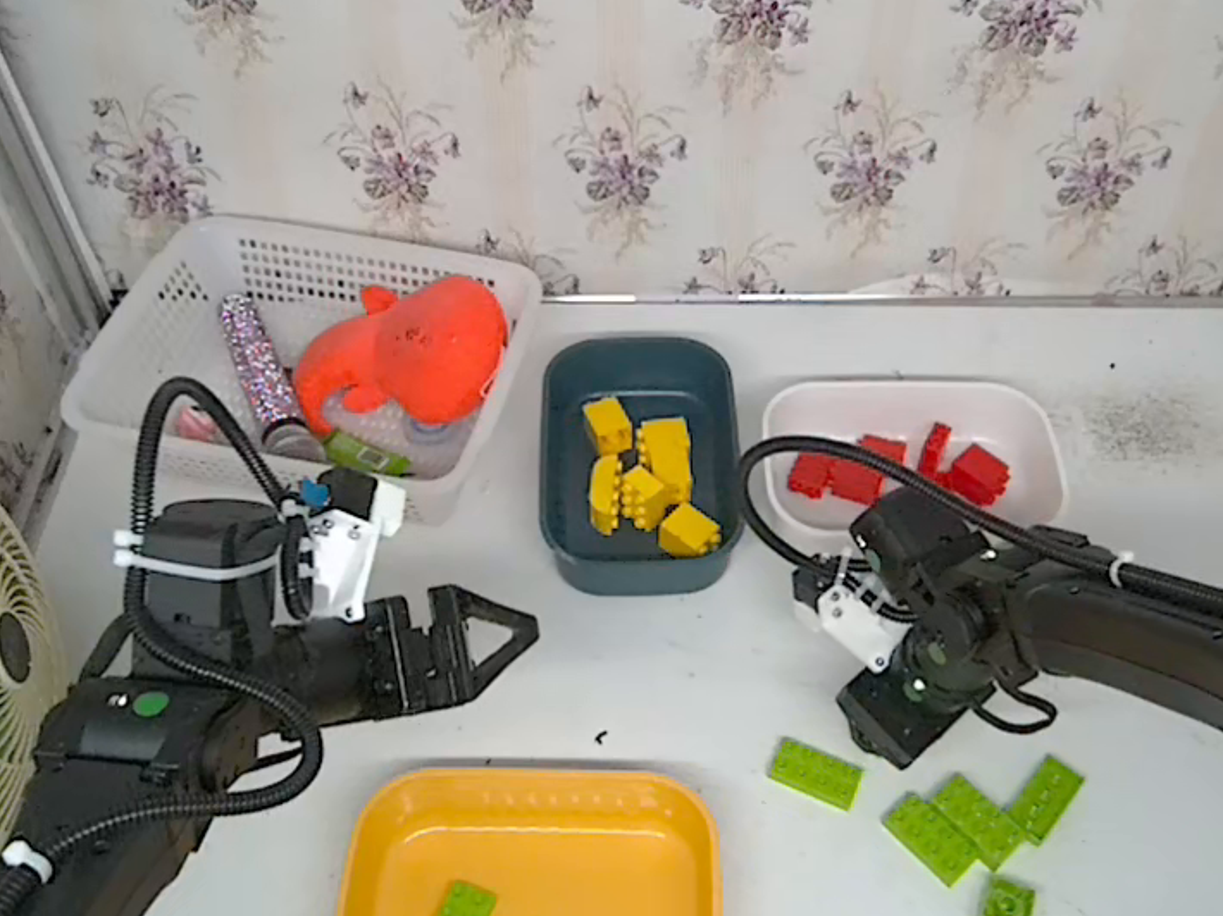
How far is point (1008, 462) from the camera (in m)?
1.10
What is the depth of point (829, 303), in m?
1.28
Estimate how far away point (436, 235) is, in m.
1.23
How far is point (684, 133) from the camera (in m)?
1.17
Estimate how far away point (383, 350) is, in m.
1.09
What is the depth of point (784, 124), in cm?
115.6
